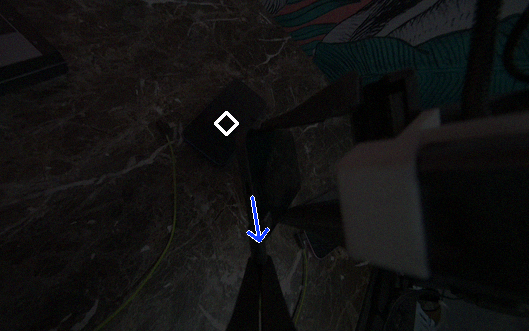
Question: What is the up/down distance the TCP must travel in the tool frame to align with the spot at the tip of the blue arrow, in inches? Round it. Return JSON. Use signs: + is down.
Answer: {"down_in": -1}

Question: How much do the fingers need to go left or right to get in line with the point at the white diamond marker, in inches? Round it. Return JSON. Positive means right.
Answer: {"right_in": -2}

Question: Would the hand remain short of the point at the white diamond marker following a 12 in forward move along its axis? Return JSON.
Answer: {"value": false}

